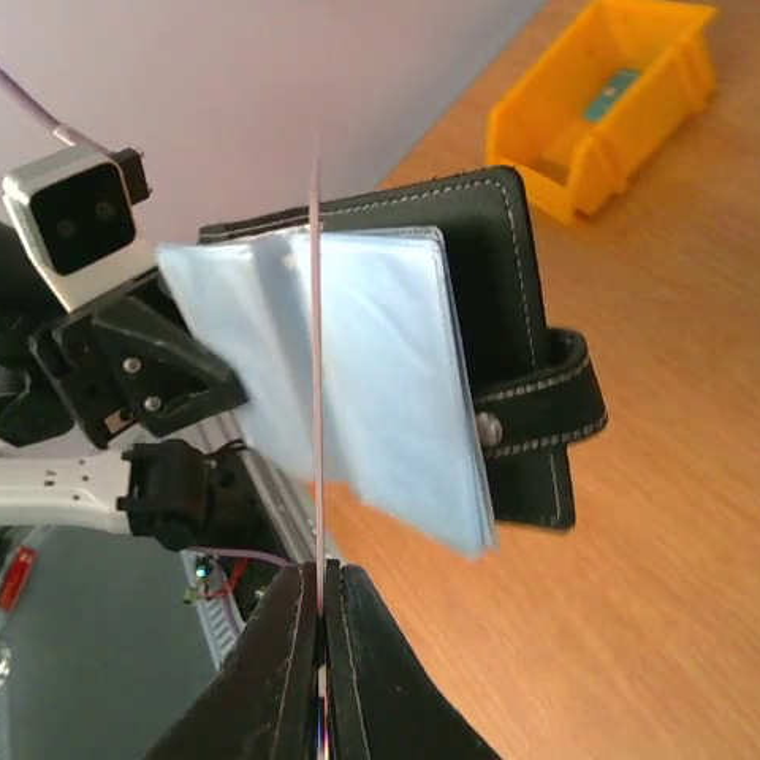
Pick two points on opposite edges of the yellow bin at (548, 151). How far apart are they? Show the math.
Real span ≈ 13.5 cm
Opposite edges: (553, 43), (663, 143)
Span in the image = sqrt((663 - 553)^2 + (143 - 43)^2) = 149 px
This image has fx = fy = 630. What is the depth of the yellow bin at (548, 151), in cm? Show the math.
Distance = focal length * real span / span in the image = 630 * 13.5 / 149 = 57.1 cm
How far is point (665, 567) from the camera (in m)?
0.402
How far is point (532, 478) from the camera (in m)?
0.164
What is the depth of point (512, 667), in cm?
43.6
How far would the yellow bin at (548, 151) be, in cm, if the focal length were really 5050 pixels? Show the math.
Distance = focal length * real span / span in the image = 5050 * 13.5 / 149 = 457.6 cm
